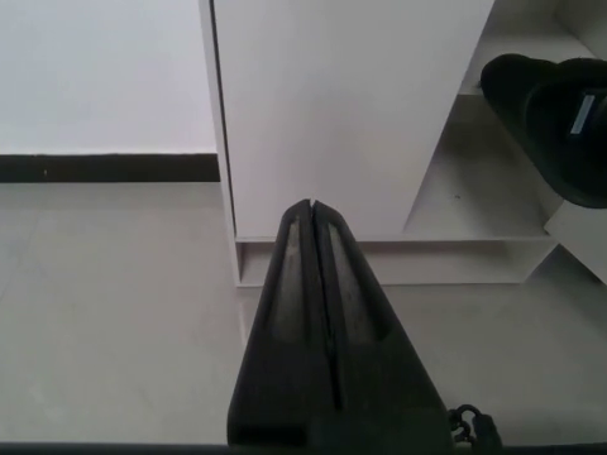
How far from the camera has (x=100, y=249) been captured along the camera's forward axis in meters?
0.596

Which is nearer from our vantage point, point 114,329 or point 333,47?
point 333,47

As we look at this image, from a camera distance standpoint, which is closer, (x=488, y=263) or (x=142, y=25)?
(x=142, y=25)

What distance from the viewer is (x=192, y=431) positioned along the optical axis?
47.4 cm

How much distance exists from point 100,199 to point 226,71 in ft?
1.385

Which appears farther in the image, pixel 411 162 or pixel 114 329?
pixel 114 329

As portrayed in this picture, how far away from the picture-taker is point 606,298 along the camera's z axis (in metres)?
0.650

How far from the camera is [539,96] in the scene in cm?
33.5

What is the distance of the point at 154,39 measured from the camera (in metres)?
0.512

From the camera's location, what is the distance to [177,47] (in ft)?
1.714

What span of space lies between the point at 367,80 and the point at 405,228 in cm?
23.4

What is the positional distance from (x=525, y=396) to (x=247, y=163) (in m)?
0.475

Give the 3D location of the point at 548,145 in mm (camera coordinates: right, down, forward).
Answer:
(186, -62, 326)

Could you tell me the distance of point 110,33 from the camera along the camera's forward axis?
1.646ft

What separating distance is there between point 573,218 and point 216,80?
17.61 inches

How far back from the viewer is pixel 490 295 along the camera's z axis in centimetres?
63.7

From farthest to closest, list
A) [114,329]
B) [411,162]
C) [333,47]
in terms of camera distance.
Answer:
[114,329] → [411,162] → [333,47]

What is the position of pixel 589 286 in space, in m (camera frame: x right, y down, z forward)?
(0.440, 0.091, 0.658)

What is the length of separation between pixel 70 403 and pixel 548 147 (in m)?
0.565

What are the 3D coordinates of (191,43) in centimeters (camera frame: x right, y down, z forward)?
(-14.5, -23.6, 52.0)

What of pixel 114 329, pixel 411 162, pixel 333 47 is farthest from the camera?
pixel 114 329

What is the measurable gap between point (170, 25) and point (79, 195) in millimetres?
313

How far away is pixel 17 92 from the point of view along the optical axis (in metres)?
0.545
